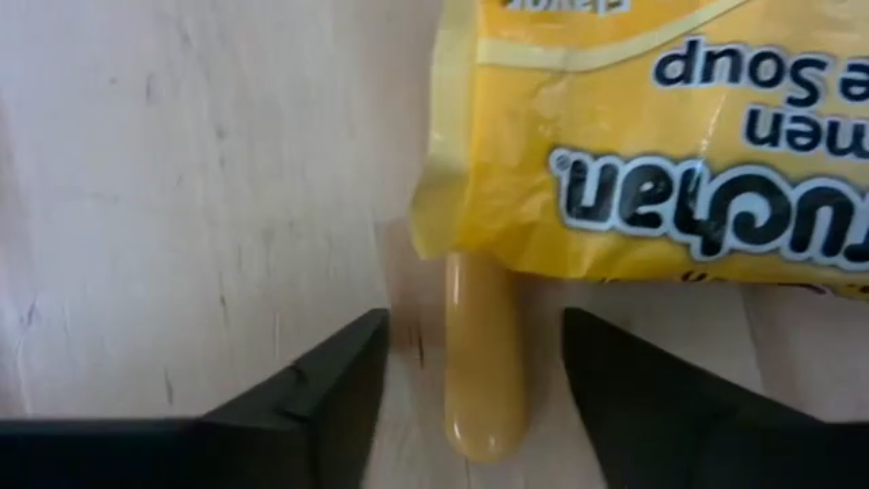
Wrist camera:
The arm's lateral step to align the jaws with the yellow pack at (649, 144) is 27 mm to the right.
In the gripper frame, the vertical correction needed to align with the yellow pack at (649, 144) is 46 mm up.
